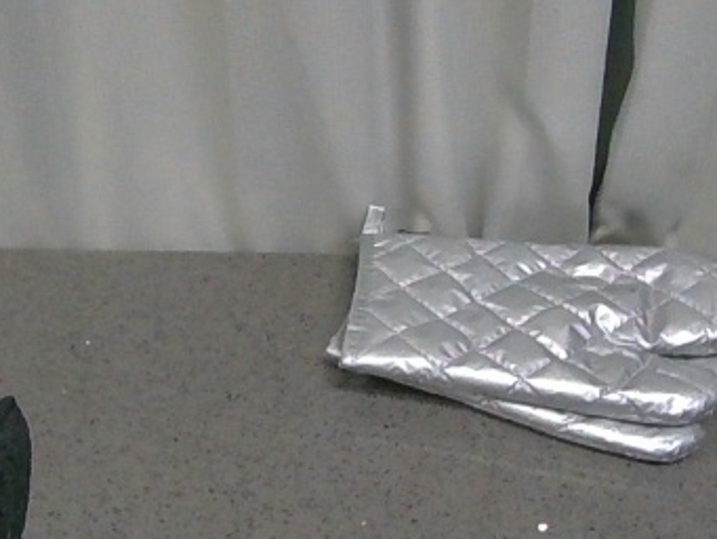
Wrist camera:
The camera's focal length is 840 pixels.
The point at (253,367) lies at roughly 0.529 m from the camera.
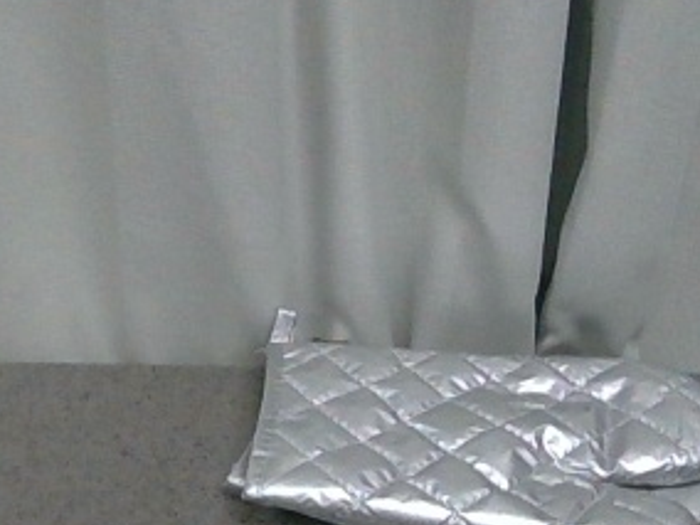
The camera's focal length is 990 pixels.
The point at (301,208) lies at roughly 0.605 m from the camera.
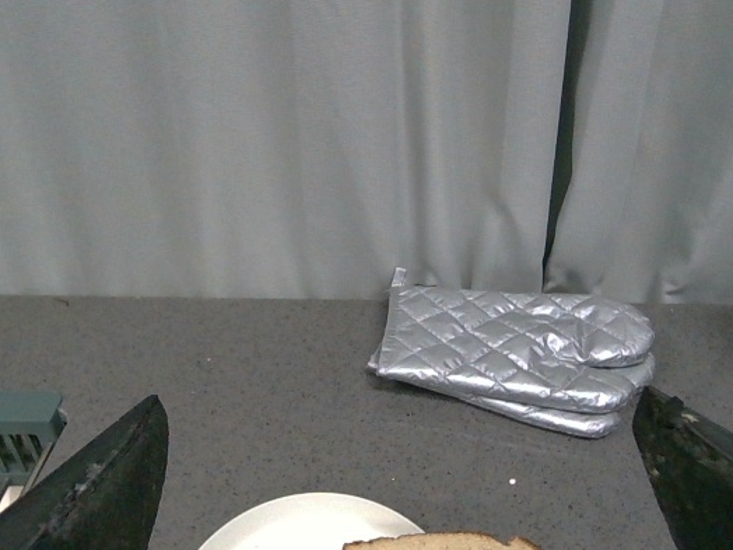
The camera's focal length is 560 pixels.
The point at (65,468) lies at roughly 0.074 m from the camera.
